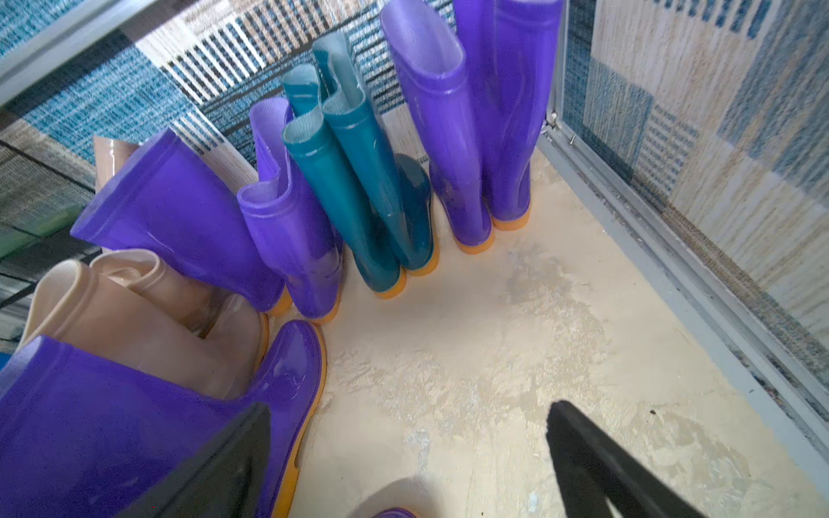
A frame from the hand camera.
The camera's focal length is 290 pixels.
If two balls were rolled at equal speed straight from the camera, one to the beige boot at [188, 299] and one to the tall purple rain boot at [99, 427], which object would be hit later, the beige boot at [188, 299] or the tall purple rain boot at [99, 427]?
the beige boot
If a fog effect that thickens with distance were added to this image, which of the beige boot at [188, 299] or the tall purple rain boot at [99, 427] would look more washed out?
the beige boot
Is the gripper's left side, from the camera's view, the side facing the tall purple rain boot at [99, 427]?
yes
